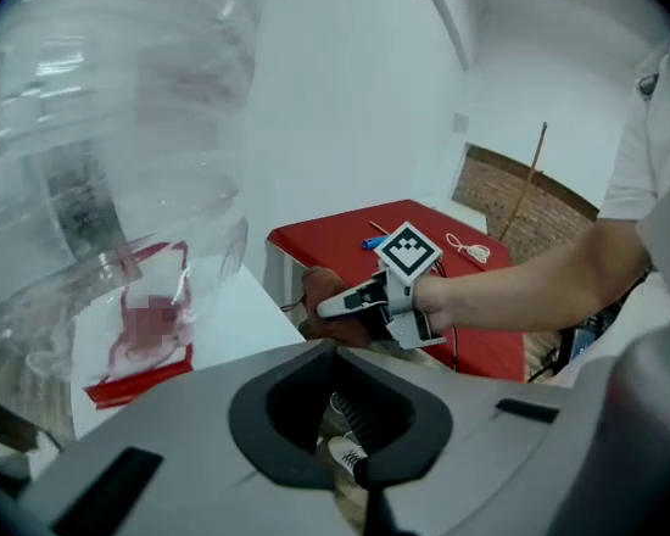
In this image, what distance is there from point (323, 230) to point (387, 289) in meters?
0.458

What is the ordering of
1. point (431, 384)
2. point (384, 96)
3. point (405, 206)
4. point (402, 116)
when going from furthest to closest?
point (405, 206), point (402, 116), point (384, 96), point (431, 384)

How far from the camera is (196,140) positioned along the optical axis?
11.63 inches

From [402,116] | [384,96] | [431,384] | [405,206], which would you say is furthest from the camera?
[405,206]

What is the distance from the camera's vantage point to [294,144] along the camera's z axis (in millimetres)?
480

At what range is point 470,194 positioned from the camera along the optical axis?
1.725 metres

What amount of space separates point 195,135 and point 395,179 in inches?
39.97

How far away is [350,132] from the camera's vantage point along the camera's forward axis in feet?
1.962

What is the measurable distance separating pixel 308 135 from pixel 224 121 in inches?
10.29

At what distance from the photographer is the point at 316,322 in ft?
0.927

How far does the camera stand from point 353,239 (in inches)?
24.73

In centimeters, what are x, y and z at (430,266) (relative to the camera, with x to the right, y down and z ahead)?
(12.4, -0.2, 22.5)

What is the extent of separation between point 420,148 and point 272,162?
109.4 cm

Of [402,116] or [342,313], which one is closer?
[342,313]

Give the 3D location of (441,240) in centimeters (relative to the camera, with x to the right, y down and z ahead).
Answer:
(45.6, -11.5, 72.2)

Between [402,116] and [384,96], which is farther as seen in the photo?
[402,116]

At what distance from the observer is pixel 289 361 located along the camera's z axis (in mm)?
81

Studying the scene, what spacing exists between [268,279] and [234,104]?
580mm

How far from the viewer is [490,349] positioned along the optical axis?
31.4 cm

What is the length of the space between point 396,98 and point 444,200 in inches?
54.04

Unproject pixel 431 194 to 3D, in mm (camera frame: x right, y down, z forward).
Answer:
(990, -746, 1676)

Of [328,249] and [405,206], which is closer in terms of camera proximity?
[328,249]

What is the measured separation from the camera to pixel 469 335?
344 millimetres
